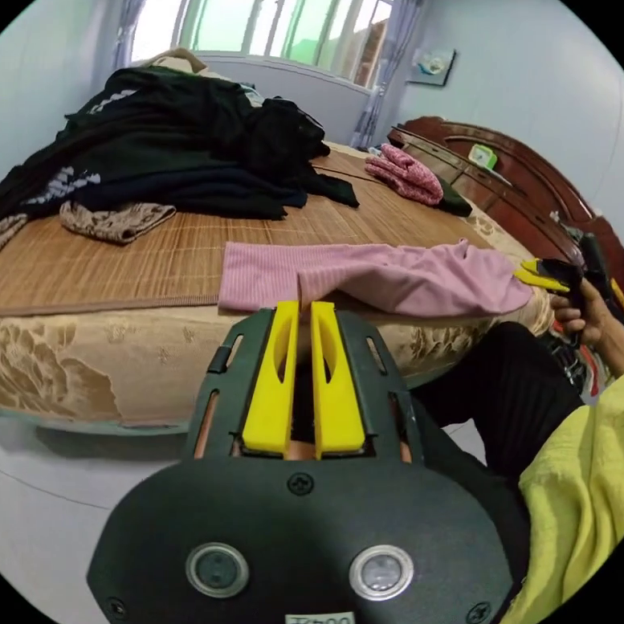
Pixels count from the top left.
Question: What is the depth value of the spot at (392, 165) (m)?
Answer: 1.20 m.

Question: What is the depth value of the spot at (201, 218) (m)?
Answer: 0.50 m.

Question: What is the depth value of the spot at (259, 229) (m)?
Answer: 0.54 m.

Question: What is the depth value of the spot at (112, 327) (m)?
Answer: 0.27 m.

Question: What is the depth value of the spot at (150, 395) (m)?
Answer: 0.30 m.

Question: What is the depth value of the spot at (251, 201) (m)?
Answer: 0.56 m.

